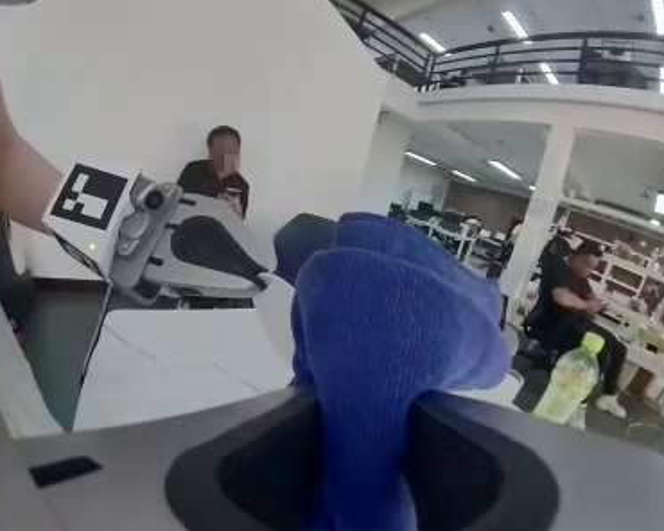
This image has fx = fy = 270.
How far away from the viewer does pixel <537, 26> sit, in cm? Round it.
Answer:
337
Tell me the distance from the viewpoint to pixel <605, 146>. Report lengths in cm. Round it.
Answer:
215
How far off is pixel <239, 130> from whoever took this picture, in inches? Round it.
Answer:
65
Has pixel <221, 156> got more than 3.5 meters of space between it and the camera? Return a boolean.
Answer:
false
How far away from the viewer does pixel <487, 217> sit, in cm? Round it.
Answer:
666
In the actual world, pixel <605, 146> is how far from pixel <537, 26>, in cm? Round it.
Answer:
370
